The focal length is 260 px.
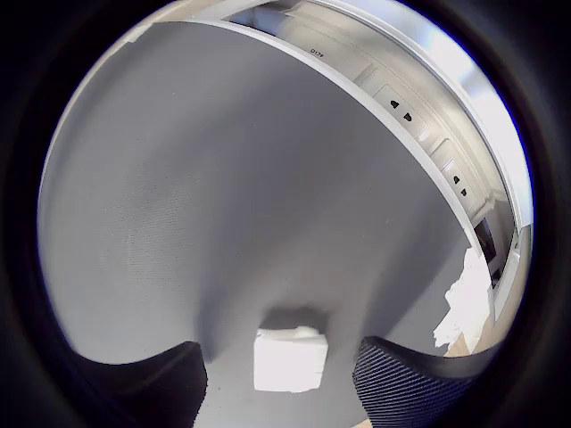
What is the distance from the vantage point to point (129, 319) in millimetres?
79

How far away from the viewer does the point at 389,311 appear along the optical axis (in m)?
0.083

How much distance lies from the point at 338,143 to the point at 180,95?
0.069m

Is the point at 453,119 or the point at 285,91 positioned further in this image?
the point at 453,119

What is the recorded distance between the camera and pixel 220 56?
84 millimetres

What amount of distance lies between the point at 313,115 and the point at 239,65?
4.1 cm

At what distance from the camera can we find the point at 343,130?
84 mm

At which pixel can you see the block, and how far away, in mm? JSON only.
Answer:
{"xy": [288, 360], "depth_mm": 71}

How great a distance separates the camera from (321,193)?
0.083 m

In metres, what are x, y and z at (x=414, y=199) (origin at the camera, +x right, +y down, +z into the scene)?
(0.048, -0.008, 0.085)

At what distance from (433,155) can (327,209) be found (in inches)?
6.22

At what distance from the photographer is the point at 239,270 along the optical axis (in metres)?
0.082

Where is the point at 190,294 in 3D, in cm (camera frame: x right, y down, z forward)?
(-3.5, 2.6, 8.1)

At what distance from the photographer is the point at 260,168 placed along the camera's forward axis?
0.083 meters

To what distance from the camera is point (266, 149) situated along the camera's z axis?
0.083 m

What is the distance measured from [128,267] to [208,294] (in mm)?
39

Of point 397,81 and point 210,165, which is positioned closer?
point 210,165

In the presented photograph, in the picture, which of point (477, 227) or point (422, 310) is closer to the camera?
point (422, 310)
